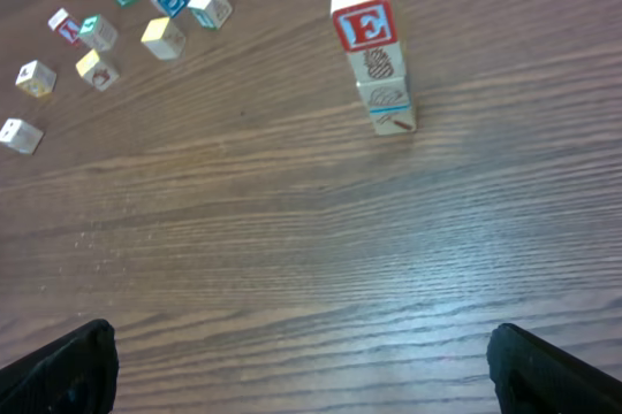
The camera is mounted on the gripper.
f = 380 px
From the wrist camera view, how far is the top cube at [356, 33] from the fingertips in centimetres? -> About 16.4 centimeters.
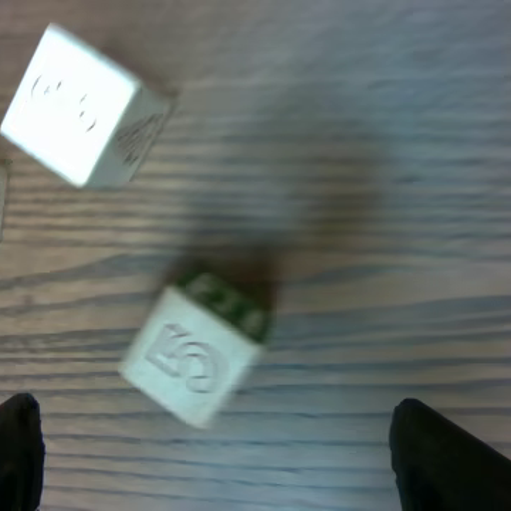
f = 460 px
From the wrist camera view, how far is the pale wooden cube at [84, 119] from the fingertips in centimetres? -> About 8.1 centimeters.
